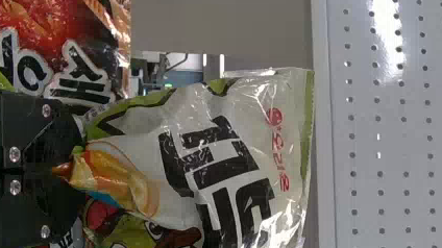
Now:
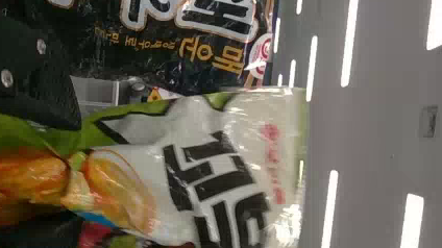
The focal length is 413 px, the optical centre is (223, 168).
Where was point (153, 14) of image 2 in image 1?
[25, 92]
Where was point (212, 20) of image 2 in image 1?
[75, 95]
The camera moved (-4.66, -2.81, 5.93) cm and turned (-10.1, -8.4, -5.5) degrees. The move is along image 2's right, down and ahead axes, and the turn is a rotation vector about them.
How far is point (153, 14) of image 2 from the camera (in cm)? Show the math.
In image 1: (25, 92)
Lens distortion: small
Corrected for the turn = (25, 92) rotated by (10.1, 8.4, 5.5) degrees = (98, 4)
Disparity in x = 98 - 153 = -55 px
Pixels from centre = 98 - 223 = -125 px
Depth = (focal length * move right - pixels from centre * move ahead) / disparity = (413 * (-4.66) - (-125) * 5.93) / (-55) = (-1924.58 - (-741.25)) / (-55) = -1183.33 / (-55) = 21.5 cm
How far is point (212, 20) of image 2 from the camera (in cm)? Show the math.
In image 1: (75, 95)
Lens distortion: small
Corrected for the turn = (75, 95) rotated by (10.1, 8.4, 5.5) degrees = (146, 10)
Disparity in x = 146 - 212 = -66 px
Pixels from centre = 146 - 223 = -77 px
Depth = (focal length * move right - pixels from centre * move ahead) / disparity = (413 * (-4.66) - (-77) * 5.93) / (-66) = (-1924.58 - (-456.61)) / (-66) = -1467.97 / (-66) = 22.2 cm
